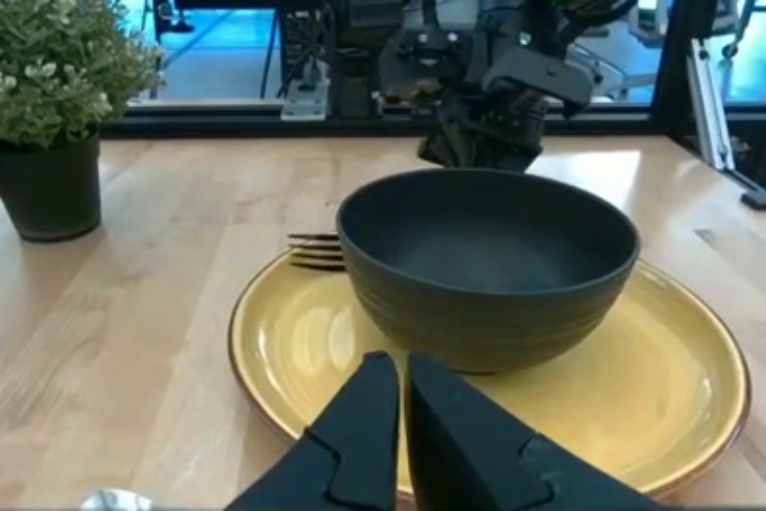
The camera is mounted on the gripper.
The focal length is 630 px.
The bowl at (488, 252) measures 0.136 m across.
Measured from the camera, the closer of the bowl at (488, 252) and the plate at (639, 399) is the plate.
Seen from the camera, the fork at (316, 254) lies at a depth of 0.425 m.
